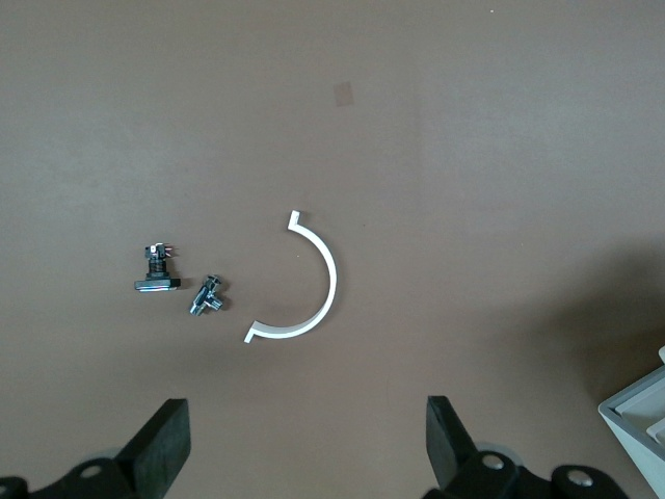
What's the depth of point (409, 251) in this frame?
55.8 centimeters
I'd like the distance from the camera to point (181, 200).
55.8 centimeters
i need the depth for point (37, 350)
59.0 centimeters
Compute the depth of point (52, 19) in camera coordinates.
53.2 centimeters
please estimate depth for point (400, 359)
57.7 centimeters
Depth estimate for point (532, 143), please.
53.6 centimeters
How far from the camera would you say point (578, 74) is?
52.3 centimeters
